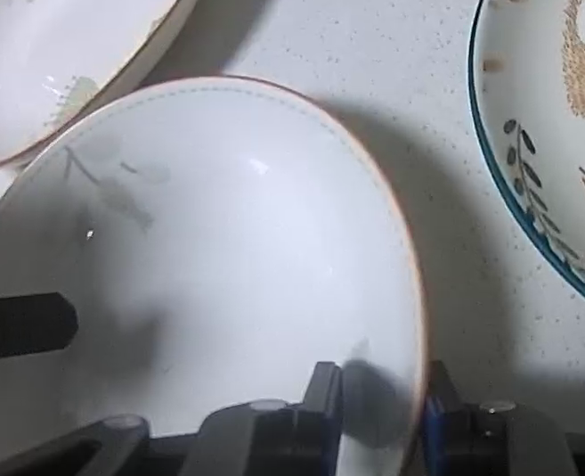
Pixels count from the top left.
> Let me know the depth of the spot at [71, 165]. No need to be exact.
22 cm.
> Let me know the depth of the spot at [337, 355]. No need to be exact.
17 cm.
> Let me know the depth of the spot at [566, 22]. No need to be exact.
18 cm.
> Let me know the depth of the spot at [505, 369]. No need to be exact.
17 cm.
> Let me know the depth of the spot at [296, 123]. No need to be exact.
17 cm.
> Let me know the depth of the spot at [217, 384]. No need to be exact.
19 cm.
